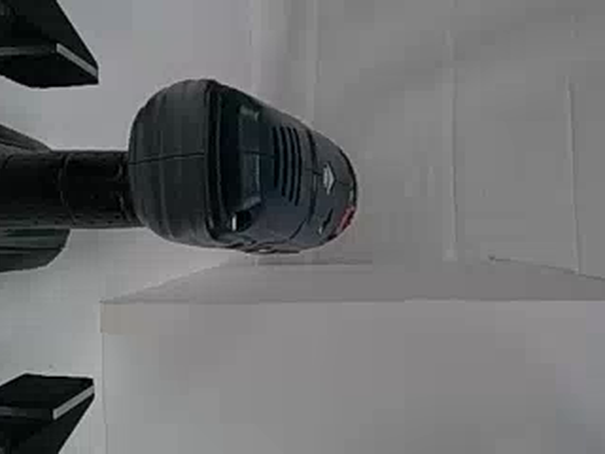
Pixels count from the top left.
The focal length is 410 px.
- how much farther the white board @ column 392, row 379 is than point column 286, row 239: 145 mm
- the drill @ column 241, row 171 range from camera: 92 mm
- point column 467, row 373 depth estimate: 261 mm
- point column 379, row 72 depth: 857 mm
- camera depth of point column 248, row 437: 273 mm
- point column 186, row 165 vs point column 261, row 347 nearer: Point column 186, row 165
